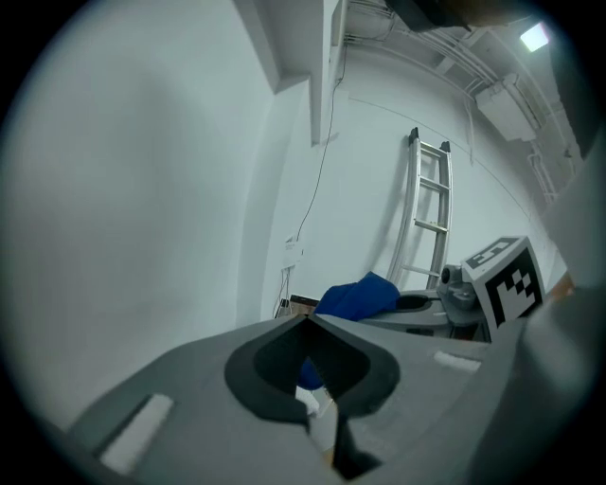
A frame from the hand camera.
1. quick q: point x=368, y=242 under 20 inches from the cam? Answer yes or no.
No
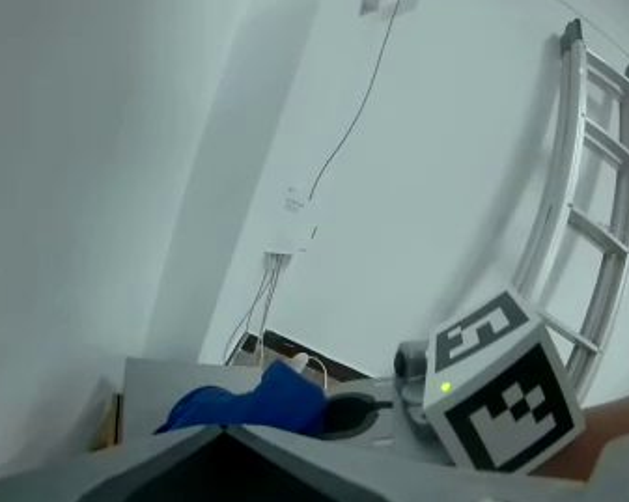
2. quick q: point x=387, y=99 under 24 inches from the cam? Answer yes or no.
No
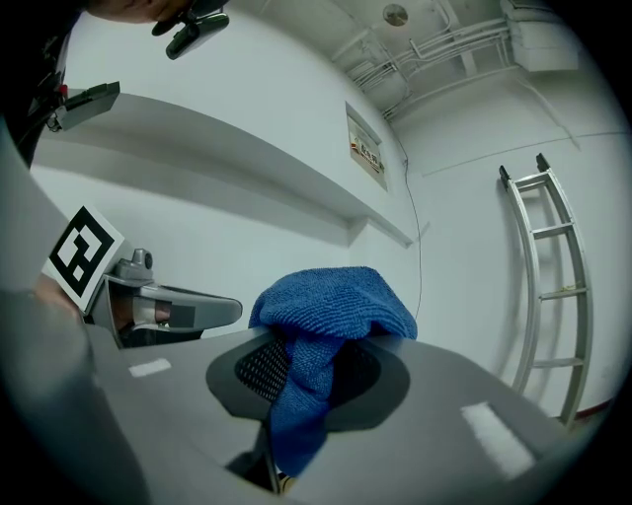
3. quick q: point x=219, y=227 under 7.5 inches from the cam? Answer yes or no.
No
